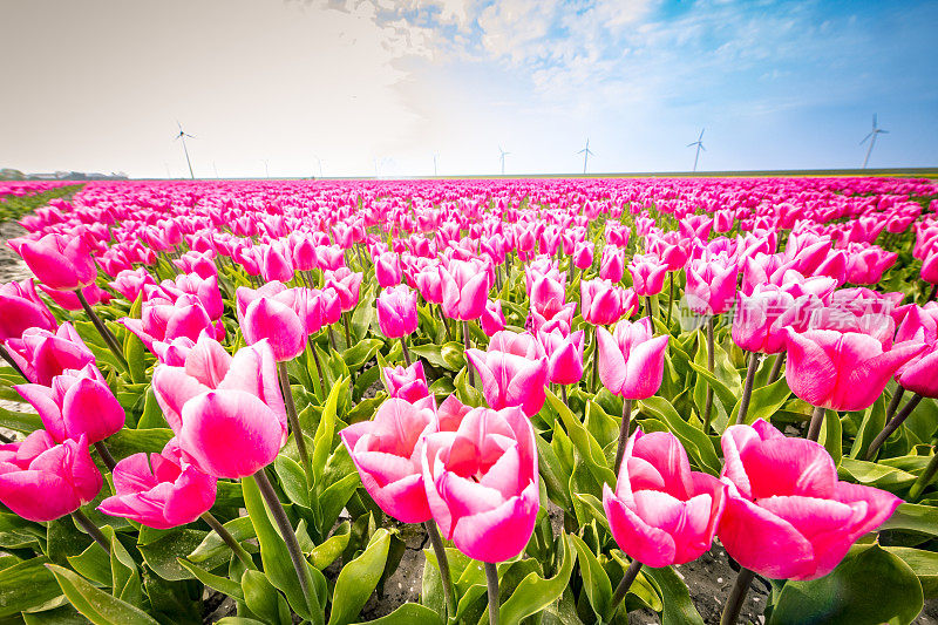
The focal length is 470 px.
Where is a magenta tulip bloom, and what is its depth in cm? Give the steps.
Location: (790, 505)
Edge pixels: (722, 447), (851, 543)
Size in pixels = √((851 - 722)² + (543 - 447)²) = 161 px
Real size ≈ 6.4 cm
Distance = focal length · real size / size in pixels = 470 · 6.4 / 161 = 18.7 cm
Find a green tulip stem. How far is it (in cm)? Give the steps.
Location: (286, 534)
Edge pixels: (259, 470), (315, 604)
Size in pixels = √((315 - 259)² + (604 - 470)²) = 145 px
Real size ≈ 8.2 cm
Distance = focal length · real size / size in pixels = 470 · 8.2 / 145 = 26.6 cm
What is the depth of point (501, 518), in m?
0.183
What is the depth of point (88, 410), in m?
0.290
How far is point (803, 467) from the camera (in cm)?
19.4
